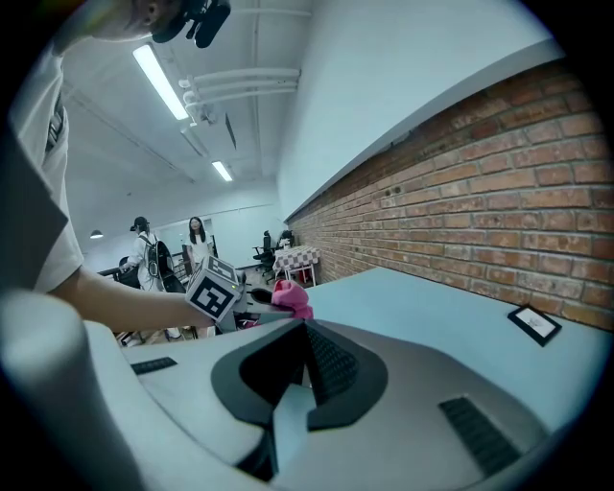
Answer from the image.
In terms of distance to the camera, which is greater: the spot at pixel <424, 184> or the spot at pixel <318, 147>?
spot at pixel <318, 147>
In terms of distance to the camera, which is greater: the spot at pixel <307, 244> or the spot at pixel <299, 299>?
spot at pixel <307, 244>
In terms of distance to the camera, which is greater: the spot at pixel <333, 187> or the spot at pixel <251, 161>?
spot at pixel <251, 161>
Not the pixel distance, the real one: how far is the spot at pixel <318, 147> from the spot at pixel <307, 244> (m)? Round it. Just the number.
1.75
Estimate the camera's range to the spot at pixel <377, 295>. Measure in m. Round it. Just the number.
0.55
